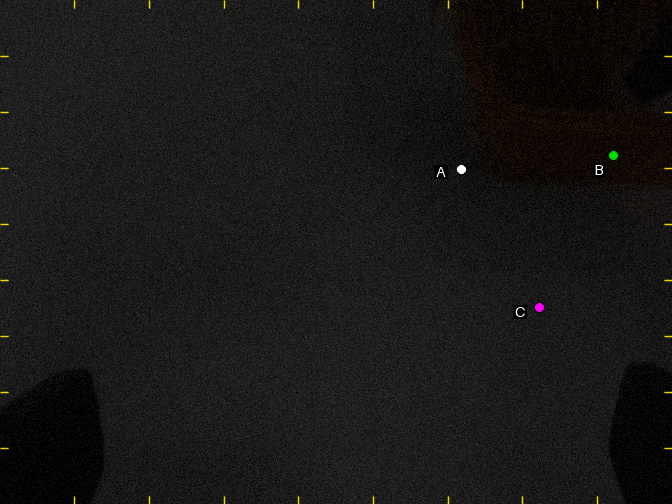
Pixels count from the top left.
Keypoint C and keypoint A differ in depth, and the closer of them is keypoint C.
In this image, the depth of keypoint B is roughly 39 centimeters.
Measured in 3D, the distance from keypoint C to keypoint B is 13 centimeters.
